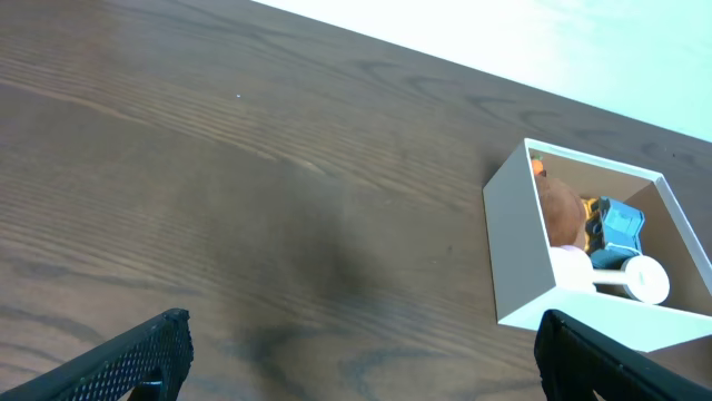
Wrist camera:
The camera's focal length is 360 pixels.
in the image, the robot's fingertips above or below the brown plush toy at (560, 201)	below
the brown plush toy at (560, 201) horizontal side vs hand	right
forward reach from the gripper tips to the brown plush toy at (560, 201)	269 millimetres
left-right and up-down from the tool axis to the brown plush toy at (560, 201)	right by 212 millimetres and down by 94 millimetres
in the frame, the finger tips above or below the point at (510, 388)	above
